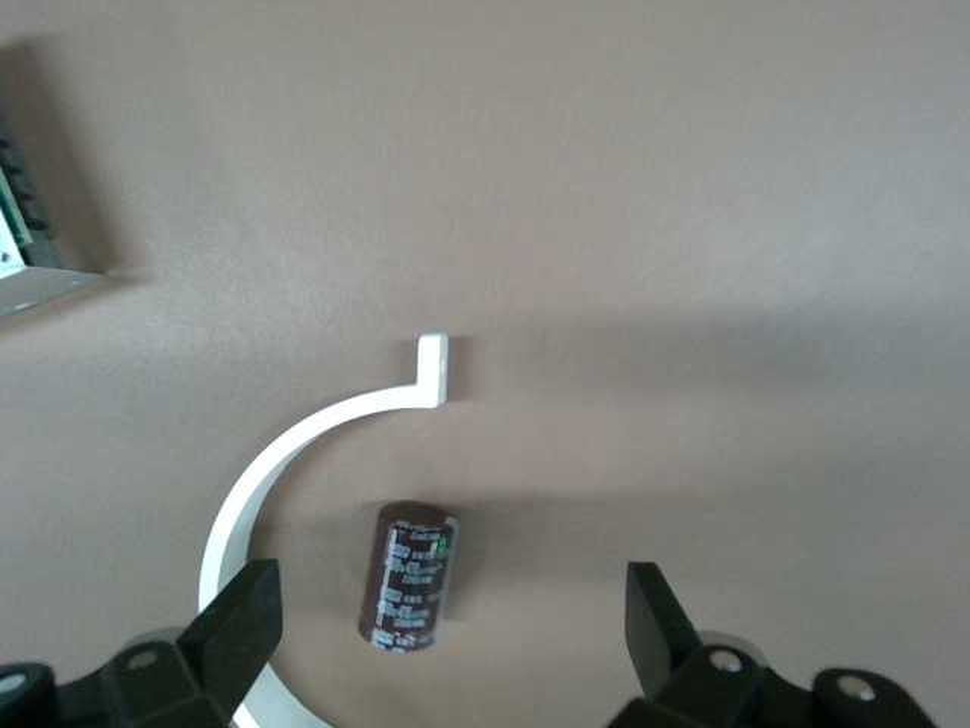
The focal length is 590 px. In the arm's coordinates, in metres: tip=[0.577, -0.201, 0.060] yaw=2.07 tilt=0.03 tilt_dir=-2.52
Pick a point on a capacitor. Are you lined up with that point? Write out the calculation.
Capacitor: at (416, 534)
Going straight down, the gripper lands at: (464, 518)
Offset right in the image ≈ -0.016 m
Offset up in the image ≈ 0.002 m
Image right, in the arm's axes = (cos(yaw), sin(yaw)) = (cos(2.07), sin(2.07)) = (-0.479, 0.878)
Image up, in the arm's axes = (-sin(yaw), cos(yaw)) = (-0.878, -0.479)
Move = offset right · image right + offset up · image up = -0.016 · (-0.479, 0.878) + 0.002 · (-0.878, -0.479) = (0.006, -0.015) m
Goal = tip + move = (0.577, -0.201) + (0.006, -0.015) = (0.583, -0.216) m
Length of the move = √(0.006² + (-0.015)²) = 0.016 m
Lined up (within 0.02 m)? 0.016 < 0.02, so yes
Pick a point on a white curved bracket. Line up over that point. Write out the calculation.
White curved bracket: at (270, 704)
Going straight down, the gripper lands at: (464, 518)
Offset right in the image ≈ -0.076 m
Offset up in the image ≈ -0.069 m
Image right, in the arm's axes = (cos(yaw), sin(yaw)) = (cos(2.07), sin(2.07)) = (-0.479, 0.878)
Image up, in the arm's axes = (-sin(yaw), cos(yaw)) = (-0.878, -0.479)
Move = offset right · image right + offset up · image up = -0.076 · (-0.479, 0.878) + (-0.069) · (-0.878, -0.479) = (0.097, -0.034) m
Goal = tip + move = (0.577, -0.201) + (0.097, -0.034) = (0.674, -0.235) m
Length of the move = √(0.097² + (-0.034)²) = 0.103 m
Lined up before the move (within 0.02 m)? 0.103 ≥ 0.02, so no
